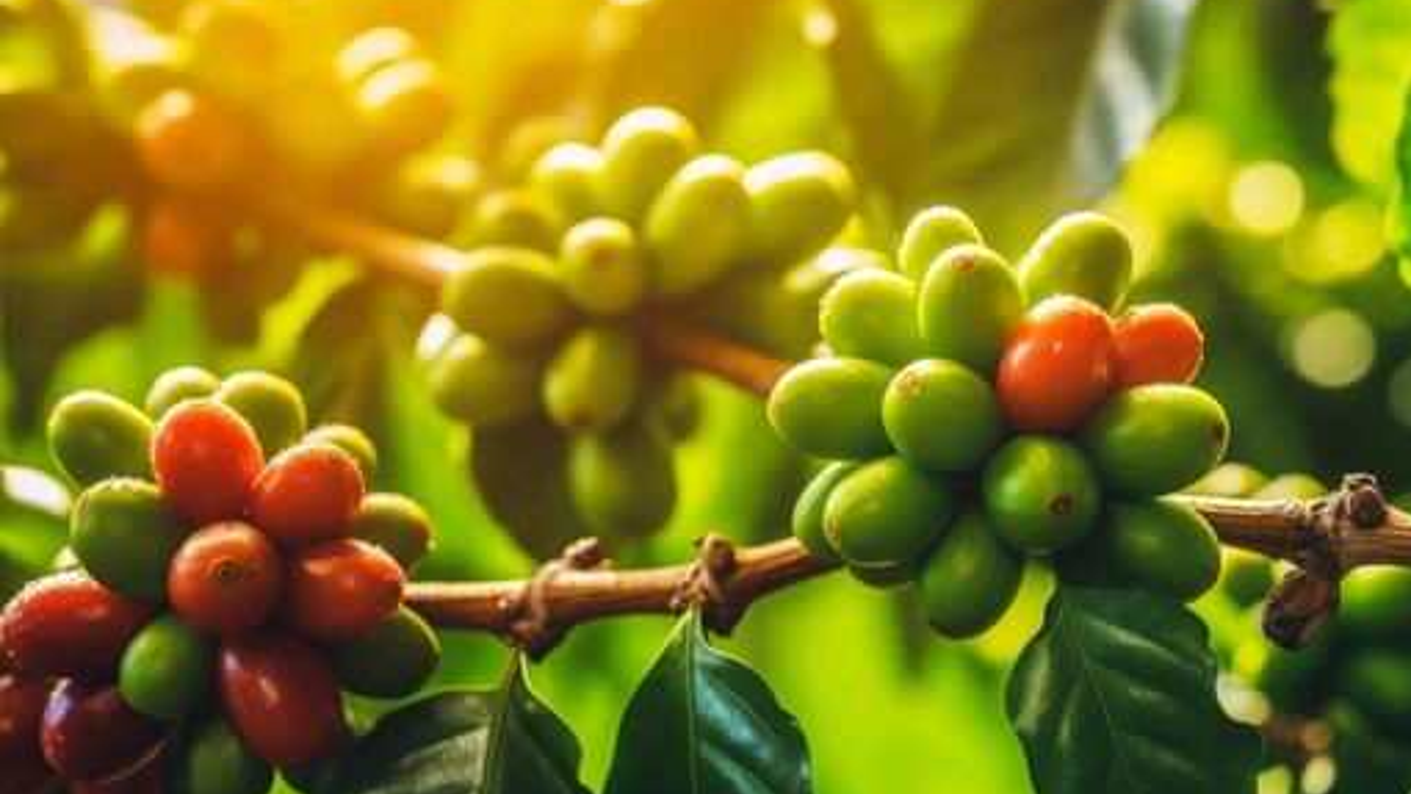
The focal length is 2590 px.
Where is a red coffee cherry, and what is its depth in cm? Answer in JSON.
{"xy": [1055, 366], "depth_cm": 25.6}
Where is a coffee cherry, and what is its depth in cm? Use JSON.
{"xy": [1155, 438], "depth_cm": 25.4}
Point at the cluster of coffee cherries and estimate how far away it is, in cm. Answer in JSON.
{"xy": [1002, 424], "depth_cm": 26.4}
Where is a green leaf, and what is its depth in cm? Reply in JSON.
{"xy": [1135, 759], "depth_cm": 25.9}
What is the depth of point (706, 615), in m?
0.281
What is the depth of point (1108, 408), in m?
0.260
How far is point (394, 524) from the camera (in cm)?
28.0
